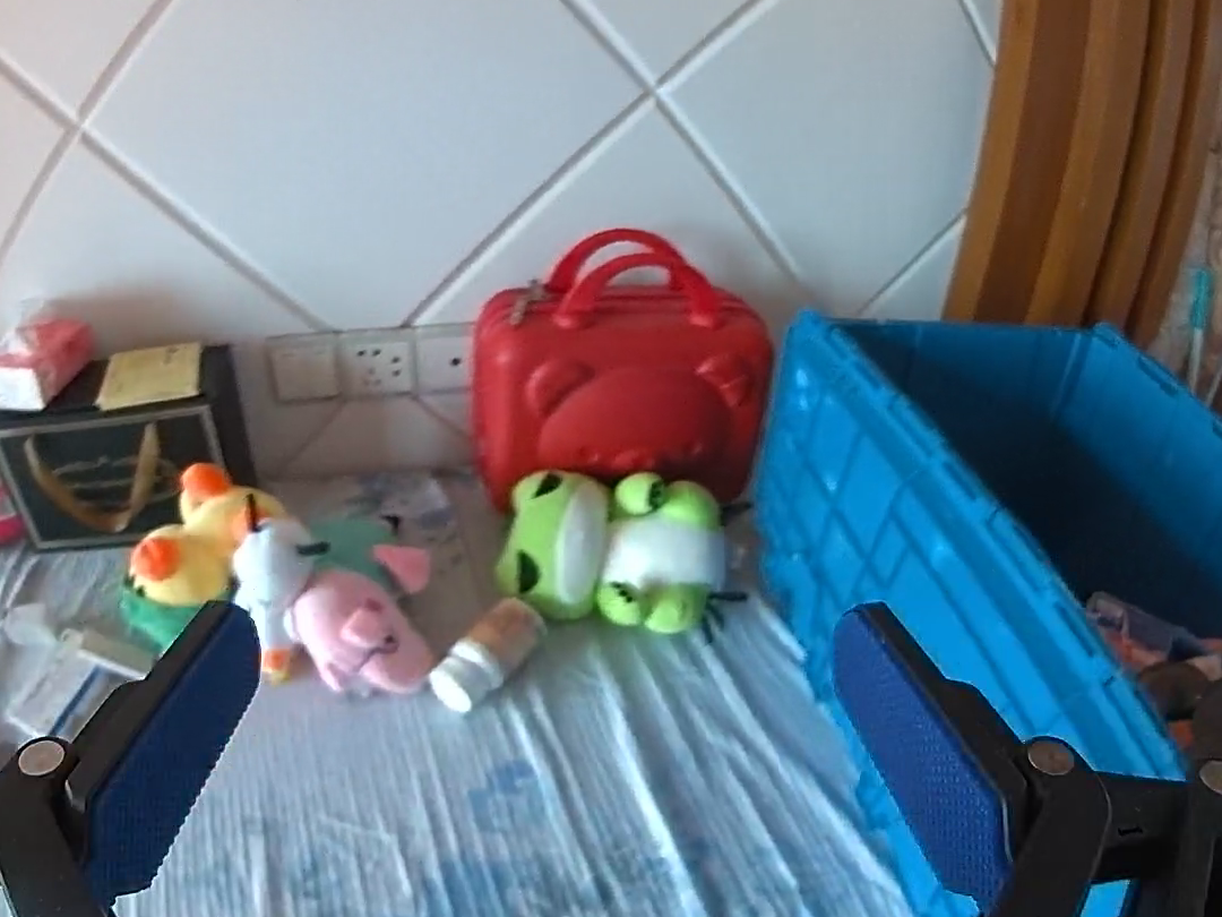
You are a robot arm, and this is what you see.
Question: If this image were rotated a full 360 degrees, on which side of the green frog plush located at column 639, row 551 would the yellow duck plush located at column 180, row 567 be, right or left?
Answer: Left.

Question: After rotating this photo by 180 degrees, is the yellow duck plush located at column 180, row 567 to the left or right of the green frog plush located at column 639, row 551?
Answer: Right.

